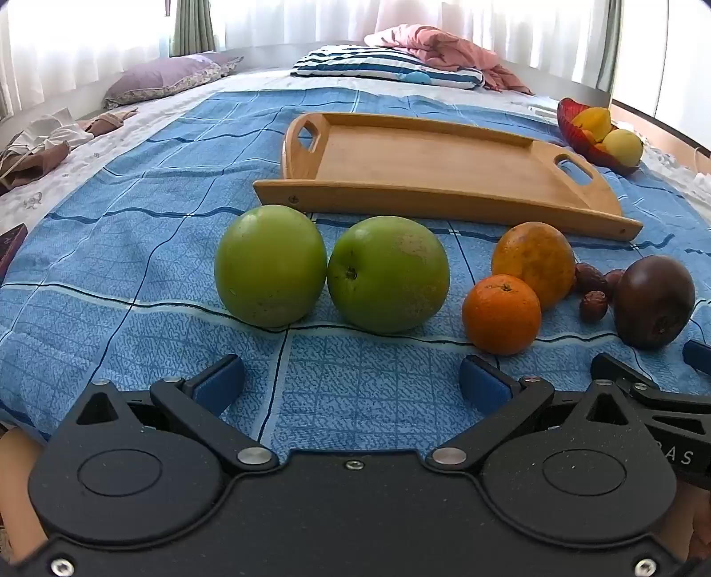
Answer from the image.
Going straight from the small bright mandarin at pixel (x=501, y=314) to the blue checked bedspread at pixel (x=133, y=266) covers 228 millimetres.
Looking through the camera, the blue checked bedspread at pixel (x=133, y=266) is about 194 millimetres away.
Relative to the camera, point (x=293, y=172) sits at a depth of 261 millimetres.
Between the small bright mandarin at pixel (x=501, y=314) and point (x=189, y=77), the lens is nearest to the small bright mandarin at pixel (x=501, y=314).
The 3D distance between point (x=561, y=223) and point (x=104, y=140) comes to 752 millimetres.
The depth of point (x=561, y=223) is 251 millimetres.
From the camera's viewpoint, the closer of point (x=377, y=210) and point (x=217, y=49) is point (x=377, y=210).
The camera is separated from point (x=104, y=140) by 475 millimetres.
